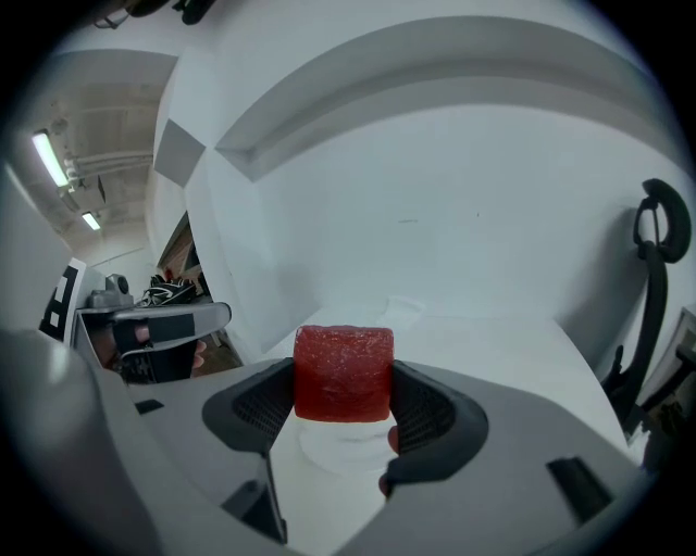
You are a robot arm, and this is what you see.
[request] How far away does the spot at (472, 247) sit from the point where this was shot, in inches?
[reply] Around 13.4 in.
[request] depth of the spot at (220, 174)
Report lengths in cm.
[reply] Somewhere near 45.8 cm.
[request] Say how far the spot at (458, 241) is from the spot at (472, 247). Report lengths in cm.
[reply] That's roughly 3.8 cm.
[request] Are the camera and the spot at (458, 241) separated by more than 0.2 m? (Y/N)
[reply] Y
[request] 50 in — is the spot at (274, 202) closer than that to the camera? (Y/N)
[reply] Y
